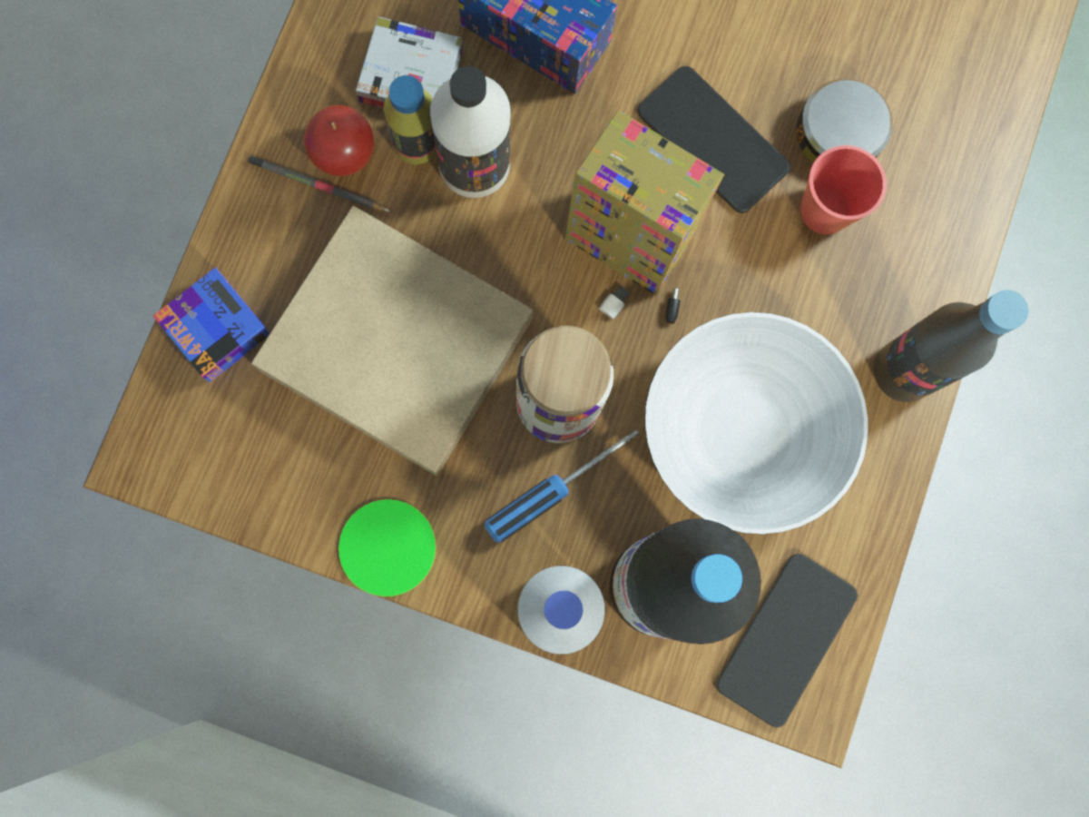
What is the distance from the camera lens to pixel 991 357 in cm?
95.9

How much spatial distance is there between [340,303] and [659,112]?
354mm

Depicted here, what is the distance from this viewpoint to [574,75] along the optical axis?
3.615 feet

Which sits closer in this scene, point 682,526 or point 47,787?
point 682,526

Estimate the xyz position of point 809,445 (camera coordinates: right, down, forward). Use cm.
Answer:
(24.0, 3.3, 107.8)

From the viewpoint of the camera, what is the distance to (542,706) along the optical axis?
1939mm

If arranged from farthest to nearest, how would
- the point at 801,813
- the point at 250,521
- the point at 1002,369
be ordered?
the point at 1002,369 → the point at 801,813 → the point at 250,521

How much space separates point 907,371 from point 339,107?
21.95 inches

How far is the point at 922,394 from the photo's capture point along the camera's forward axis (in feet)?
3.471

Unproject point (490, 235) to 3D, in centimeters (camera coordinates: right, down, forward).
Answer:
(-5.1, -16.2, 111.4)

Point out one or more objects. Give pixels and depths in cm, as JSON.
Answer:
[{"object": "bowl", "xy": [757, 422], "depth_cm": 108.8}, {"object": "screwdriver", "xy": [539, 499], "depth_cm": 105.1}]

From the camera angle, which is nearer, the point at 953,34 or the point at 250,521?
the point at 250,521

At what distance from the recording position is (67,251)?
2041mm

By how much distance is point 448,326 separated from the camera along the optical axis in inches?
41.77

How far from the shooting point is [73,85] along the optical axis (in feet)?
6.859

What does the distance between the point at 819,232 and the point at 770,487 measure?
24.8cm

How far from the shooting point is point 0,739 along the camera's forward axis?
190.6 cm

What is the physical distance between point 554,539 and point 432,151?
0.379 m
